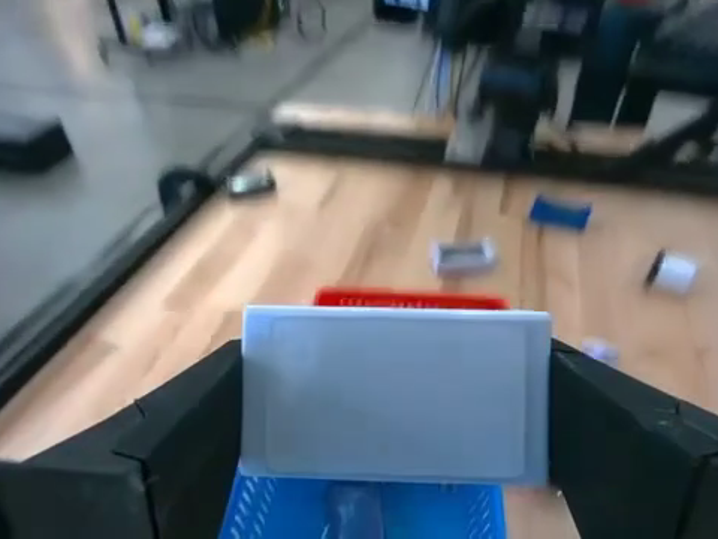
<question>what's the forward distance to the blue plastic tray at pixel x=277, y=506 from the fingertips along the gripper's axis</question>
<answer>148 mm</answer>
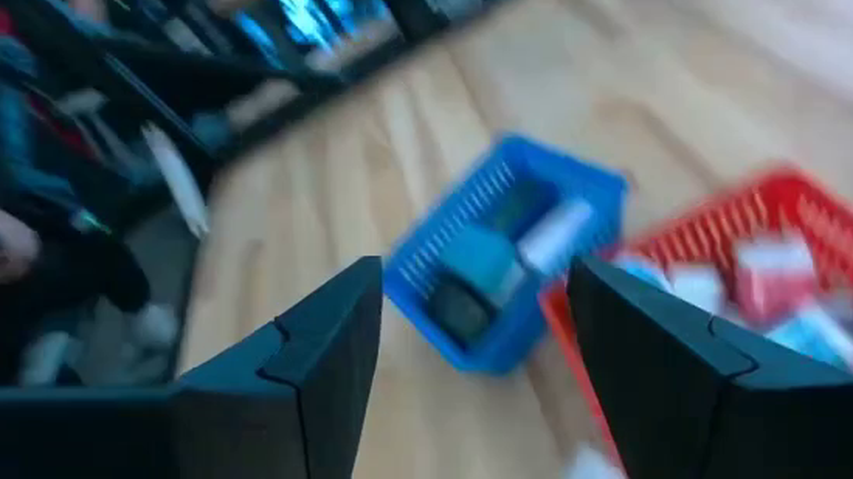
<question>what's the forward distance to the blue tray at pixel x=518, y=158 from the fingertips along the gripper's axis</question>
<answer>277 mm</answer>
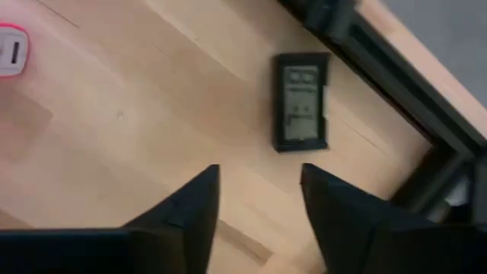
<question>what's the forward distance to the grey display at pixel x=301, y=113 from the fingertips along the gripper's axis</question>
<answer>63 mm</answer>
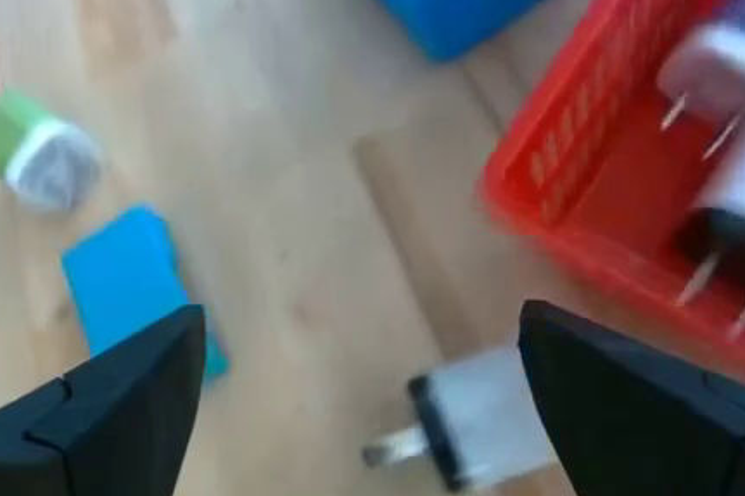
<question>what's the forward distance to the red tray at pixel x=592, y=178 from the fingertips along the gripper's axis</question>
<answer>62 mm</answer>
